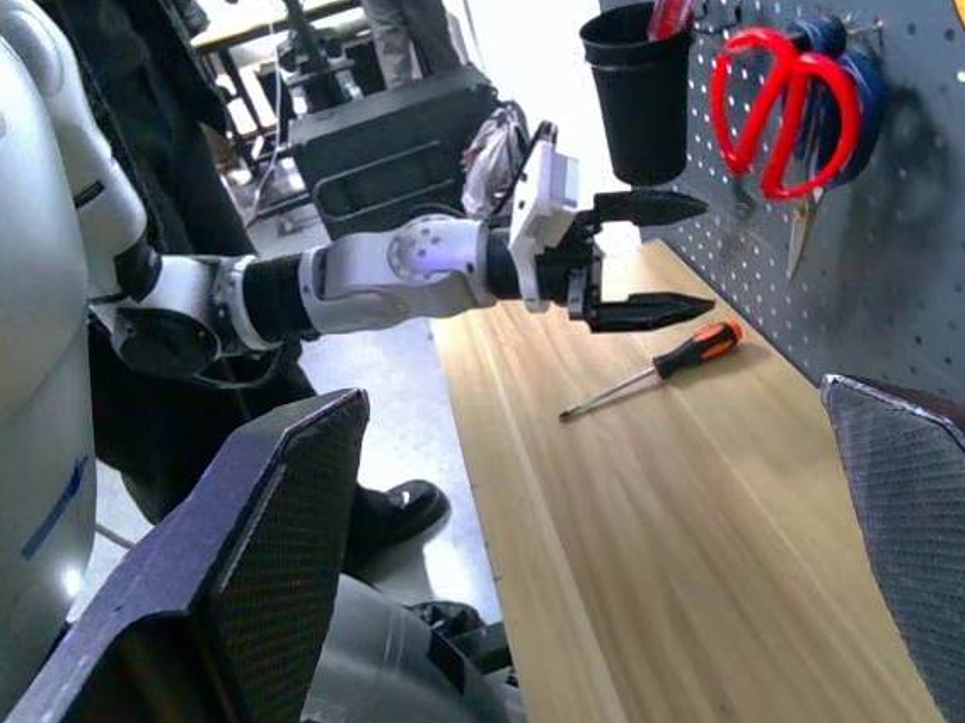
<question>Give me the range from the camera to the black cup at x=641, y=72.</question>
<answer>approx. 458 mm</answer>
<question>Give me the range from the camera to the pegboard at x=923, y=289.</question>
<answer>approx. 396 mm</answer>
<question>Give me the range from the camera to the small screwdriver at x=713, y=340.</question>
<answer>approx. 594 mm</answer>
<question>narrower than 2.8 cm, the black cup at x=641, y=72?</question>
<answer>no</answer>
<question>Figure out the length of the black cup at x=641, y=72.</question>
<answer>approx. 128 mm</answer>
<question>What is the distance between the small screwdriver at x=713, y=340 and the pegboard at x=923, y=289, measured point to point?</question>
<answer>approx. 212 mm</answer>
